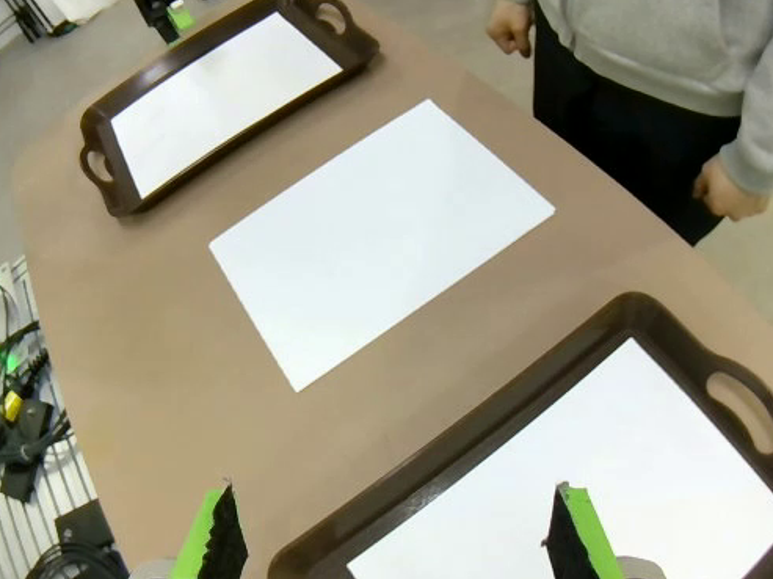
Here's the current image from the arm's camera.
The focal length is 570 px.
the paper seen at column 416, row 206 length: 11.6 in
